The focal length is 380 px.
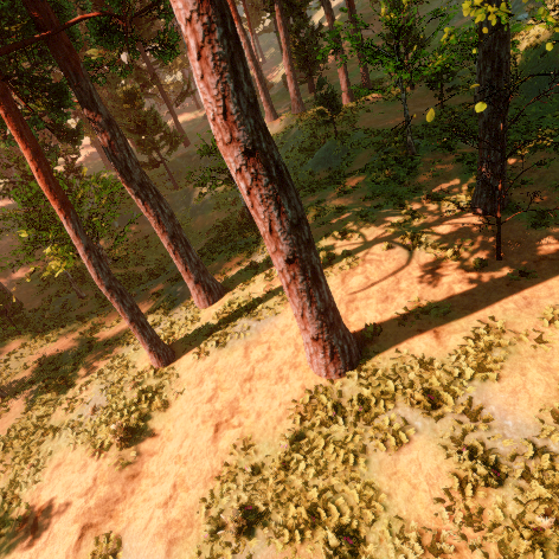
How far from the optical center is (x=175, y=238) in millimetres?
14408

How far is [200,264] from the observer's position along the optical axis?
50.3 ft

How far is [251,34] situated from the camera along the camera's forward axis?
5736 cm

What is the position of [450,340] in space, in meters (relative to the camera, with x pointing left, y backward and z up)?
(-4.60, -10.15, -1.65)

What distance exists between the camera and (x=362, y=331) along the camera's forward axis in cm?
1118

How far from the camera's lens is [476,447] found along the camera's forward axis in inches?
310

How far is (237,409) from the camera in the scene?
1097 centimetres

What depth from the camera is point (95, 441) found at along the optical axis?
1204 centimetres

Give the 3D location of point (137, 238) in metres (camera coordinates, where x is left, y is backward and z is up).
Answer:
(11.33, -30.43, 3.22)

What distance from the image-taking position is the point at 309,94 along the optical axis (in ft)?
127

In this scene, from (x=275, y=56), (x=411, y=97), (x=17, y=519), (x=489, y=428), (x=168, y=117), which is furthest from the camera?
(x=275, y=56)

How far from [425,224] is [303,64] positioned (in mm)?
25329

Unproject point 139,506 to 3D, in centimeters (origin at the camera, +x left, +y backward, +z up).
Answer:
(381, -1008, -616)

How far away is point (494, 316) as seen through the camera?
10.3 metres

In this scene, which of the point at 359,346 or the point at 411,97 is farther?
the point at 411,97

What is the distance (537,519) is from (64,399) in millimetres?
15468

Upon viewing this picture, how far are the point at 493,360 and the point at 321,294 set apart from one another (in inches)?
174

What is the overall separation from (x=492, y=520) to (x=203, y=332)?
10648 mm

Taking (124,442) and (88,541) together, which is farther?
(124,442)

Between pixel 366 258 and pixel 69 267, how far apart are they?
11.9 m

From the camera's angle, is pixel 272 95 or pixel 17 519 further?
pixel 272 95

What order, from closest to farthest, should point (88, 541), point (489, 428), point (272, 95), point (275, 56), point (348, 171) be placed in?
point (489, 428) < point (88, 541) < point (348, 171) < point (272, 95) < point (275, 56)

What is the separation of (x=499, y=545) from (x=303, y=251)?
6.53 metres
